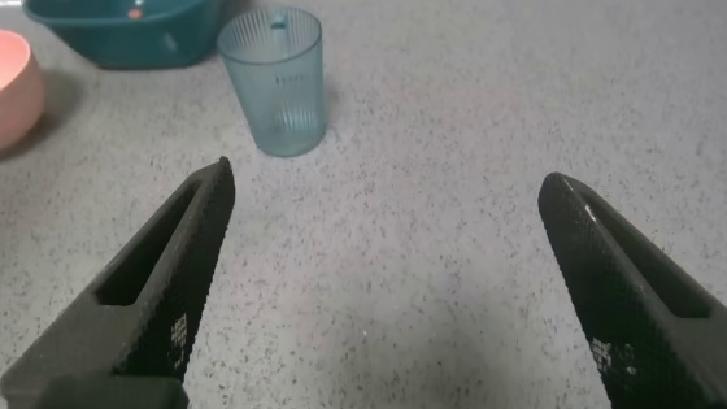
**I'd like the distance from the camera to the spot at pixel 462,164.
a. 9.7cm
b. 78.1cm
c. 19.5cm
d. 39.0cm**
d

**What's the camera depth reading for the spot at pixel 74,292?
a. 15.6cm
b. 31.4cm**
b

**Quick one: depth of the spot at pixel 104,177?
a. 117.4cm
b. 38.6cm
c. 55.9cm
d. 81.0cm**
b

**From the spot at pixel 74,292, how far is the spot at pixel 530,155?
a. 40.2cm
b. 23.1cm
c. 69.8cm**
a

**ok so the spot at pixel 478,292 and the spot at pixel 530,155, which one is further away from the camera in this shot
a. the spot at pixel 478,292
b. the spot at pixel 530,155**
b

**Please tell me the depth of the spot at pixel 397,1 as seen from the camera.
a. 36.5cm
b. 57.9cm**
b

